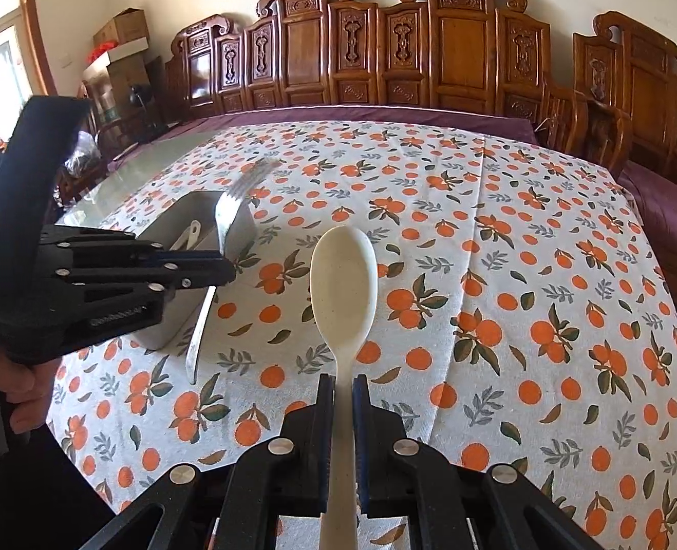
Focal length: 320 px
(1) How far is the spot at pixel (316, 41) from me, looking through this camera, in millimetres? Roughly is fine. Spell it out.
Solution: one thousand one hundred sixty-three millimetres
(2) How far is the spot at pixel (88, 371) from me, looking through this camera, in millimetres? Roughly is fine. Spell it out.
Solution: two hundred sixty-eight millimetres
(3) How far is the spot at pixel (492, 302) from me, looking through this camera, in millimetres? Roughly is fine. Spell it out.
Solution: two hundred seventy-two millimetres
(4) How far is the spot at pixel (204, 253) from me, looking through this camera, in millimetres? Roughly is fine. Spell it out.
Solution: one hundred ninety-three millimetres
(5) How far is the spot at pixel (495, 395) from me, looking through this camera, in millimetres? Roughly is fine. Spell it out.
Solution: two hundred eight millimetres
